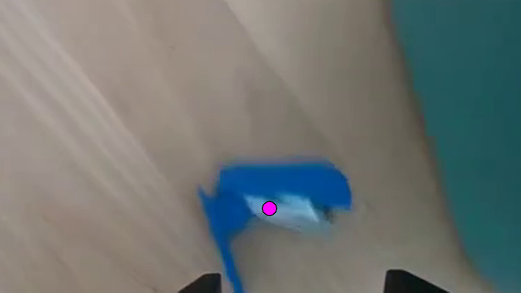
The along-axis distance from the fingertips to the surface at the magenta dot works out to 29 mm.
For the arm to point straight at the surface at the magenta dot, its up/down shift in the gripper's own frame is 10 mm up.
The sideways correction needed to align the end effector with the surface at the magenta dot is 7 mm left.
